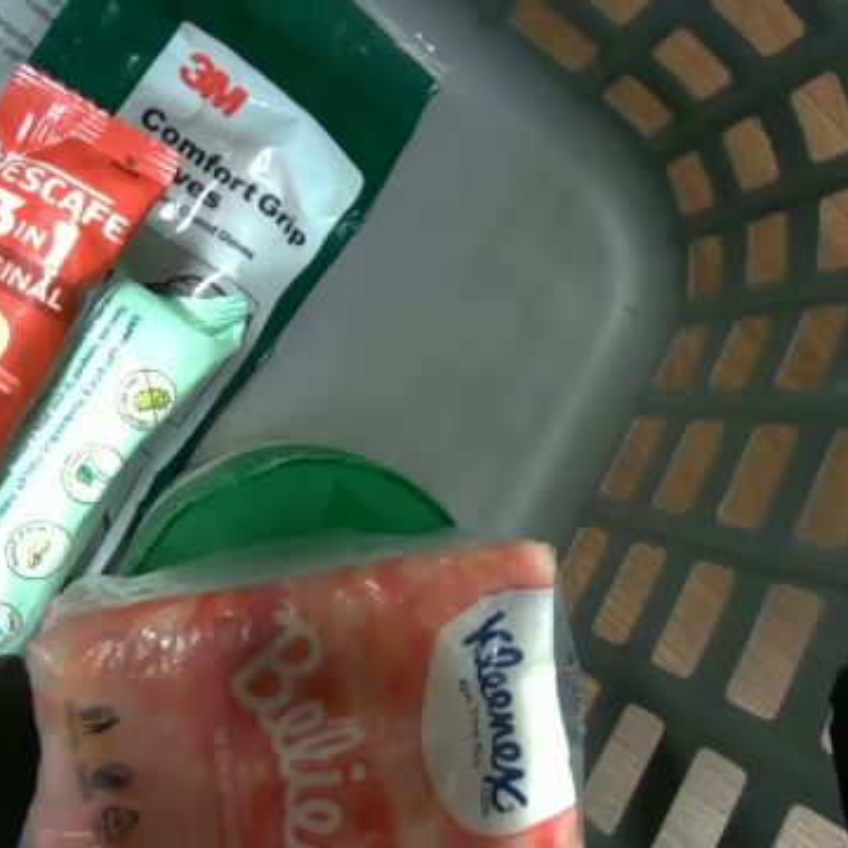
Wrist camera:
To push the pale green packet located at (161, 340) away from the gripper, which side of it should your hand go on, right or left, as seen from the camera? Right.
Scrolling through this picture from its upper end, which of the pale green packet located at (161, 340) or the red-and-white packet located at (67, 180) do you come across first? The red-and-white packet.
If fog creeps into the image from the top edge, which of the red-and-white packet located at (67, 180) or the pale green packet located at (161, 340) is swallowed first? The red-and-white packet.
